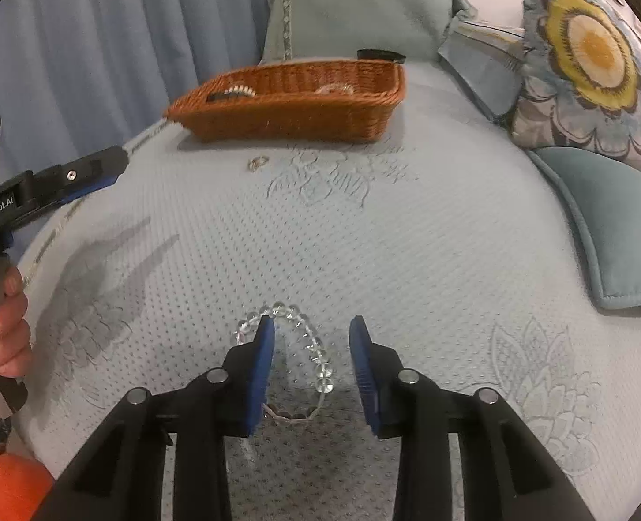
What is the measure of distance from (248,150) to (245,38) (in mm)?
1053

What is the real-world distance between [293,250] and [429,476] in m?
0.155

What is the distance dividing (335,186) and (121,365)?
0.214 metres

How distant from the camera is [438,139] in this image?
0.936ft

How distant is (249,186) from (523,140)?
0.395 metres

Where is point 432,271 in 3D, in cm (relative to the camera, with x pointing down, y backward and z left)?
(0.7, -16.4, -7.2)

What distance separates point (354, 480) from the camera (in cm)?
9.6

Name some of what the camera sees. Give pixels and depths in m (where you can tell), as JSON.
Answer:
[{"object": "bed cover", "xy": [425, 246], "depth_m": 0.177}, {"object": "clear bead bracelet", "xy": [301, 352]}]

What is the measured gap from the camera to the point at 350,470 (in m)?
0.099

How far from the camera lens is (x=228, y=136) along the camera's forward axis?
0.980 feet

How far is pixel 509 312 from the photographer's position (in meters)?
0.145

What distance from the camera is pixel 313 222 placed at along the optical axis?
0.641 ft

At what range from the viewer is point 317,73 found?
340 millimetres

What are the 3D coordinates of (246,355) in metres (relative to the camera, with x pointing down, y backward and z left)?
(0.033, -0.087, 0.025)

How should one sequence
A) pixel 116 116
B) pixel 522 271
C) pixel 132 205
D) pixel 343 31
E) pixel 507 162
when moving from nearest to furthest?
pixel 522 271, pixel 132 205, pixel 507 162, pixel 116 116, pixel 343 31

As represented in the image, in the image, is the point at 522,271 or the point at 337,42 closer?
the point at 522,271

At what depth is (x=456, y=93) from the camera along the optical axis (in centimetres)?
47.6

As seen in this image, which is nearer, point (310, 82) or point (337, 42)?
point (310, 82)
